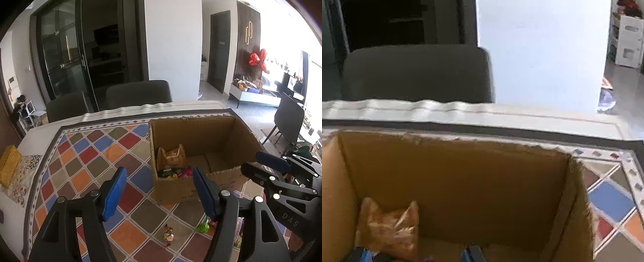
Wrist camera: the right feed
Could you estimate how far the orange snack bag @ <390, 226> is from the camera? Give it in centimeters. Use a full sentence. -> From the lens, the orange snack bag @ <390, 226> is about 29.7 cm away.
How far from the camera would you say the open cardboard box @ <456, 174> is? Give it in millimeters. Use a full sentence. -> Seen from the camera, the open cardboard box @ <456, 174> lies at a depth of 284 mm.
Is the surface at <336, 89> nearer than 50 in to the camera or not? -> No.
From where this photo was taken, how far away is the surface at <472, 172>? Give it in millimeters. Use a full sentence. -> The surface at <472, 172> lies at roughly 279 mm from the camera.
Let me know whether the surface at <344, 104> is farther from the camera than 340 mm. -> Yes.
